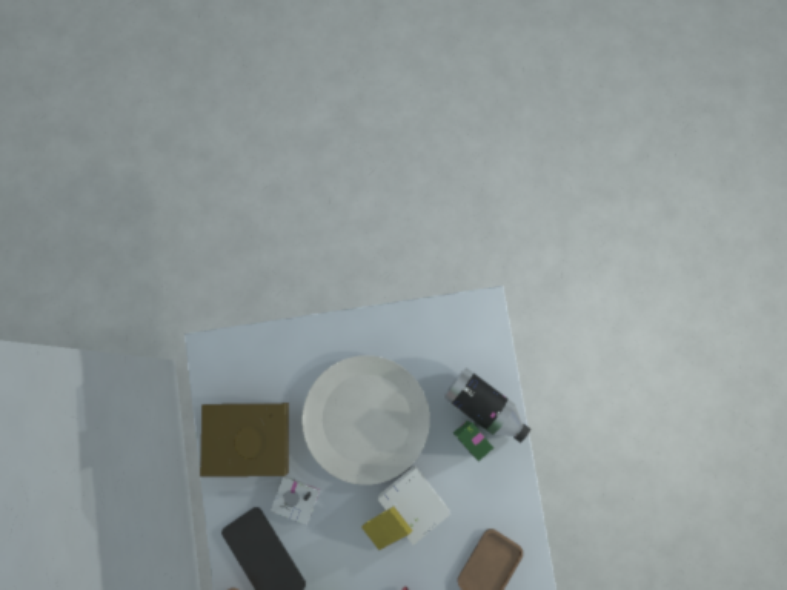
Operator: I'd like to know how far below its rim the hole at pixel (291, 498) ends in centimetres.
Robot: 1.3
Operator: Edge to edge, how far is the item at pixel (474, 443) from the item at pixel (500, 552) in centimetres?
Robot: 12.0
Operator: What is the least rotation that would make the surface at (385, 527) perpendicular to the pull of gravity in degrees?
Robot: 46
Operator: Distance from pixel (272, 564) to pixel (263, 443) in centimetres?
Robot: 20.1
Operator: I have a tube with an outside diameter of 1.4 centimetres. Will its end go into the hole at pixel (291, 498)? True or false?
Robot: true
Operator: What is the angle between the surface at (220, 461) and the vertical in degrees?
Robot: 90
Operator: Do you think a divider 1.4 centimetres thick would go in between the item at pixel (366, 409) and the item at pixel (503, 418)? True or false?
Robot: true
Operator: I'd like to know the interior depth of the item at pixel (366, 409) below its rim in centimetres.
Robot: 1.6
